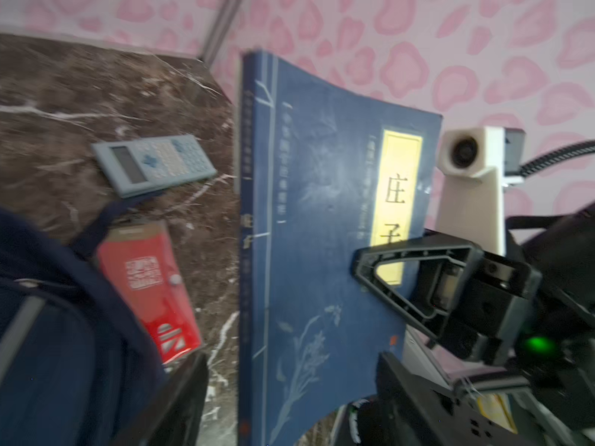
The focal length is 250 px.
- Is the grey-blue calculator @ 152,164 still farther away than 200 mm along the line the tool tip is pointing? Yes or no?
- Yes.
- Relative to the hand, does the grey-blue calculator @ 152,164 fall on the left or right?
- Left.
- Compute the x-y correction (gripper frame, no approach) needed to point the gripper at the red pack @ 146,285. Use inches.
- 6.9 in to the left, 4.4 in down.
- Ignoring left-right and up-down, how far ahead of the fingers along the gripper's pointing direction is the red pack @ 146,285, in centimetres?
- 17.4 cm.
